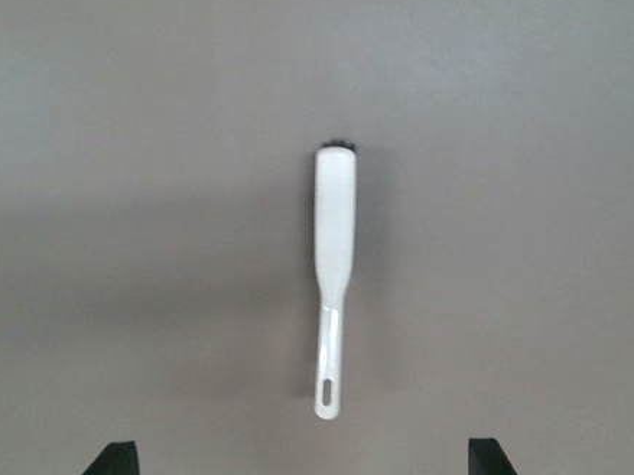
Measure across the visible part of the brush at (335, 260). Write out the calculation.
True span ≈ 28.7 cm
Opposite edges: (335, 143), (335, 417)
Apparent span = 417 - 143 = 274 px
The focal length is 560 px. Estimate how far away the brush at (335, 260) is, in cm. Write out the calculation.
Distance = focal length * true span / apparent span = 560 * 28.7 / 274 = 58.7 cm
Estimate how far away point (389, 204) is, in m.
0.61
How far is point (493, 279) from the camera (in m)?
0.63
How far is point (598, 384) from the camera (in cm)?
65.2
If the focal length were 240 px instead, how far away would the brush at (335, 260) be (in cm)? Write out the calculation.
Distance = focal length * true span / apparent span = 240 * 28.7 / 274 = 25.1 cm
